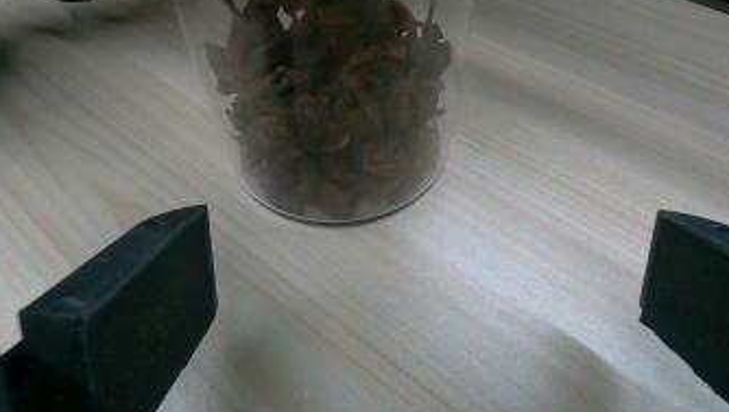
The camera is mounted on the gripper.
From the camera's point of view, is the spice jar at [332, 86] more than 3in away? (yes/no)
Yes
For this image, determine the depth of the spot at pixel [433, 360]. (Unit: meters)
0.11m
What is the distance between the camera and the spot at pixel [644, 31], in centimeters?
18cm
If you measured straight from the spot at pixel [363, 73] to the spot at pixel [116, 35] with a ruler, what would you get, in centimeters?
13cm
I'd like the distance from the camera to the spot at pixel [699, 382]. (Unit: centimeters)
10cm
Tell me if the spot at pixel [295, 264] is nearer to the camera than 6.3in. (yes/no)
Yes
